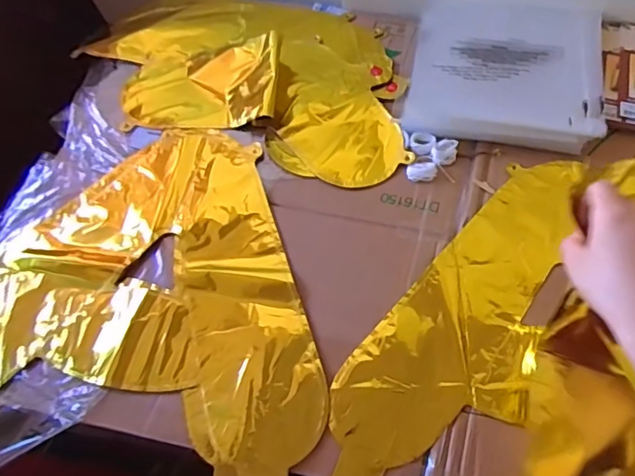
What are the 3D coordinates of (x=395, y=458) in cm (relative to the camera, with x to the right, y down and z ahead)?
(6.8, 19.1, 44.7)

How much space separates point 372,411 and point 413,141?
0.301m

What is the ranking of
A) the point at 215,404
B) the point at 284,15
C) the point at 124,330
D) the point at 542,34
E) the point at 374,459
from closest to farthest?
1. the point at 374,459
2. the point at 215,404
3. the point at 124,330
4. the point at 542,34
5. the point at 284,15

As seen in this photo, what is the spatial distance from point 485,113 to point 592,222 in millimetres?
286

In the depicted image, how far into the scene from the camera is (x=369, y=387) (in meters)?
0.472

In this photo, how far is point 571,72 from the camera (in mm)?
583

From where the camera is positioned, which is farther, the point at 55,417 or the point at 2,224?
the point at 2,224

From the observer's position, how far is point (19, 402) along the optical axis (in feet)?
1.767

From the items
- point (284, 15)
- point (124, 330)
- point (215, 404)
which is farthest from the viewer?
point (284, 15)

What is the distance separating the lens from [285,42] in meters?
0.725

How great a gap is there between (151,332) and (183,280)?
58 mm

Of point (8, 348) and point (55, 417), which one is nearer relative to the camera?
point (55, 417)

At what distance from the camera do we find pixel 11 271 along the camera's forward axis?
613 millimetres

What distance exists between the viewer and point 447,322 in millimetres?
491

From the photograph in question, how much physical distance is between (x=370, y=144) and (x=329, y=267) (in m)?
0.155

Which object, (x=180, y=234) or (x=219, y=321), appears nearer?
(x=219, y=321)

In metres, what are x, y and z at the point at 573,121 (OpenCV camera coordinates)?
(0.280, -0.129, 0.544)

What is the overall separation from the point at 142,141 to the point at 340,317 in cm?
33.8

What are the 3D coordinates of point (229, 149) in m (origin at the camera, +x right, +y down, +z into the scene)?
(-0.095, -0.101, 0.641)

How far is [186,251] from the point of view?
0.580 meters

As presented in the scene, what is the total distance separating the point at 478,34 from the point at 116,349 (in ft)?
1.741

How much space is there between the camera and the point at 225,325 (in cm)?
53.2

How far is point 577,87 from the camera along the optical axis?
570mm
